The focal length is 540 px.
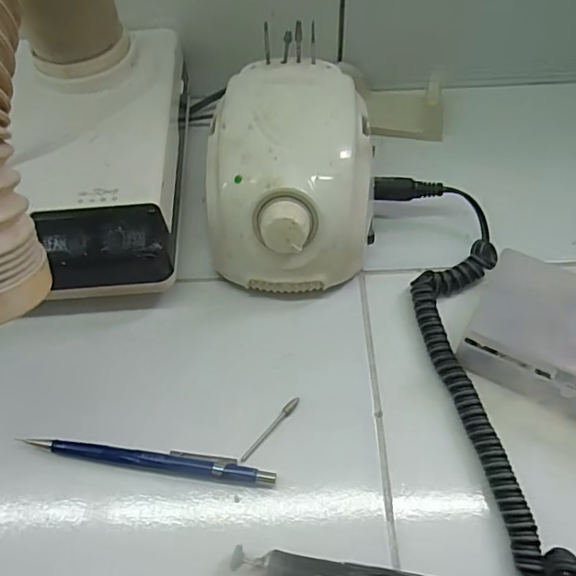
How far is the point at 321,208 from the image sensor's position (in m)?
0.309

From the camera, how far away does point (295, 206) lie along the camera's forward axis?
29.7 cm

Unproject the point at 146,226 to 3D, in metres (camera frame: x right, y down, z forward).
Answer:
(-0.079, -0.034, 0.300)

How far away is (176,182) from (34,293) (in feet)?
0.494

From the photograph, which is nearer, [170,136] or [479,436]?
[479,436]

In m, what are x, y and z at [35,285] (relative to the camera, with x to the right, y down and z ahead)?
(-0.104, -0.001, 0.220)

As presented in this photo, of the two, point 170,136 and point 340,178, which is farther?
point 170,136

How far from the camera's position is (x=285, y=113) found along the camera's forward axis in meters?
0.315

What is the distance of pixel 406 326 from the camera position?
328mm

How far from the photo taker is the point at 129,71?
35.4cm

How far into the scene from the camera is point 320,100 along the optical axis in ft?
1.052

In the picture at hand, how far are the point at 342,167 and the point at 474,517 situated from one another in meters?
0.198

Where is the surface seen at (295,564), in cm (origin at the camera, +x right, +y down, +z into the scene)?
(0.4, 12.5, 24.2)

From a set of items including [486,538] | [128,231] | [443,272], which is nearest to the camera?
[486,538]

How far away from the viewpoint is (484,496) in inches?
10.48

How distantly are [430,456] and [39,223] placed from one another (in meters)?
0.246

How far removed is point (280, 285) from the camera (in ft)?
1.072

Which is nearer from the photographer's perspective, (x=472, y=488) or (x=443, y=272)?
(x=472, y=488)

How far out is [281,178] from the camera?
0.304 metres

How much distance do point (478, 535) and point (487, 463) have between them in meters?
0.035

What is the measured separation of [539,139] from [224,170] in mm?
377

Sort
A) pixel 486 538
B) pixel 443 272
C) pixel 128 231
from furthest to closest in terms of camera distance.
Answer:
1. pixel 443 272
2. pixel 128 231
3. pixel 486 538
